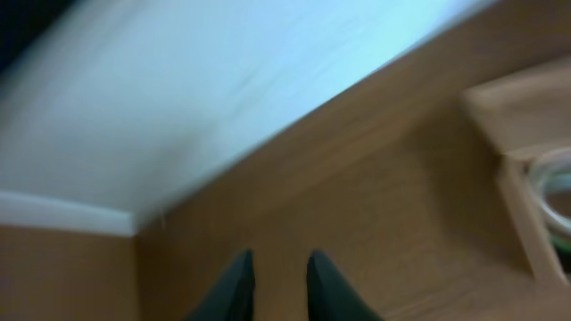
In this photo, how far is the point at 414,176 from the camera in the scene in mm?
473

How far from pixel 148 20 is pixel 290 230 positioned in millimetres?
401

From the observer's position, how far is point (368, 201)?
495mm

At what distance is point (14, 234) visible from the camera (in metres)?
0.535

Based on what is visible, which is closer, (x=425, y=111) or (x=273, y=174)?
(x=425, y=111)

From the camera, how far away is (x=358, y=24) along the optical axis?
1.493 feet

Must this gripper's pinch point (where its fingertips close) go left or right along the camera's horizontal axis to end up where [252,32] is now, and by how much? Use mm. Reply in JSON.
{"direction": "left", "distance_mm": 49}

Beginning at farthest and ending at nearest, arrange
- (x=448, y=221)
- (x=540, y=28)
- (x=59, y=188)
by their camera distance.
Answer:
(x=59, y=188) > (x=540, y=28) > (x=448, y=221)

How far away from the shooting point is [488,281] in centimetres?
38.3

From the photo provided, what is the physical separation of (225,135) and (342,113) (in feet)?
0.790

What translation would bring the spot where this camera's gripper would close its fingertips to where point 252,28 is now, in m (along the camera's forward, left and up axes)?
(0.314, 0.047, 0.221)

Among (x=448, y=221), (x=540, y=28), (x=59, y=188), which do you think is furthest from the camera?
(x=59, y=188)

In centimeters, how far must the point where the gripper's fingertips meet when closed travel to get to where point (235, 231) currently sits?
53.1

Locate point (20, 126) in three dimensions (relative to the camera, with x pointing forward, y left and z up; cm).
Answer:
(43.4, 40.3, 5.3)

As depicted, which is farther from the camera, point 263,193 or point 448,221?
point 263,193

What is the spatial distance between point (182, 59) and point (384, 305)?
0.469 m

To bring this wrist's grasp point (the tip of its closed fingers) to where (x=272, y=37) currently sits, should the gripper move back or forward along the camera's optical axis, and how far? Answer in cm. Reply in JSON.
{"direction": "forward", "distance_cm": 33.6}

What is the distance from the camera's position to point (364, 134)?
21.27 inches

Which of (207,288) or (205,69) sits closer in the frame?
(205,69)

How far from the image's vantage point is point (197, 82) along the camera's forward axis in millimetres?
461

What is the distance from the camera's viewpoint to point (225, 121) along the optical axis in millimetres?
560

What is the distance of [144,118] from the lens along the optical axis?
19.41 inches

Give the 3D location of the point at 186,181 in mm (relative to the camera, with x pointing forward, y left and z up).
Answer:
(706, 243, -49)

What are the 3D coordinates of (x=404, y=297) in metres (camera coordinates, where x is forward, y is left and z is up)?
(0.422, -0.173, -0.200)

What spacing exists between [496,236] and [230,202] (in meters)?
0.477

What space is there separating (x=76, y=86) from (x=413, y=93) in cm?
53.9

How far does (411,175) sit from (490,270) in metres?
0.168
